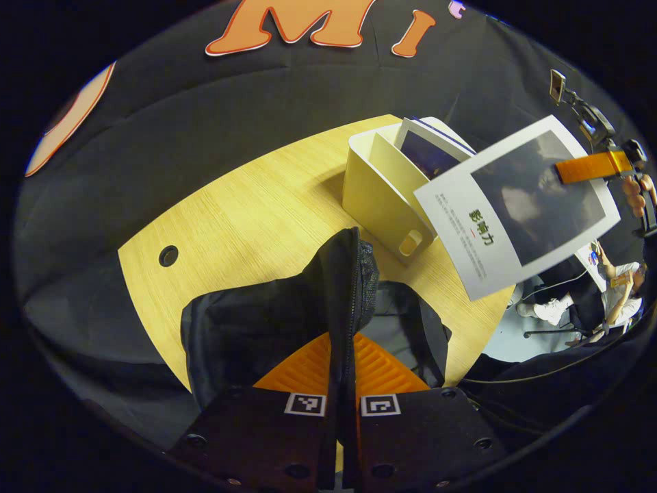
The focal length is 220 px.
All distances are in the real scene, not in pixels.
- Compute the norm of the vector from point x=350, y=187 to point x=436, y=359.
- 0.401 meters
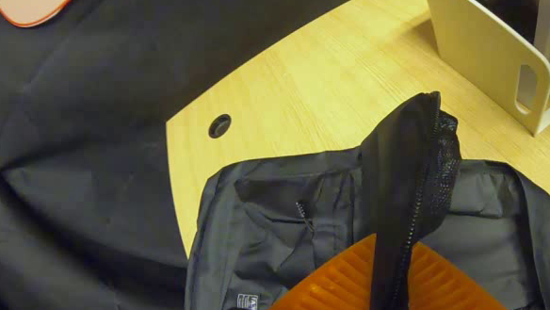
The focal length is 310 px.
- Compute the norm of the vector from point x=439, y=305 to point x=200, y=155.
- 0.556 meters
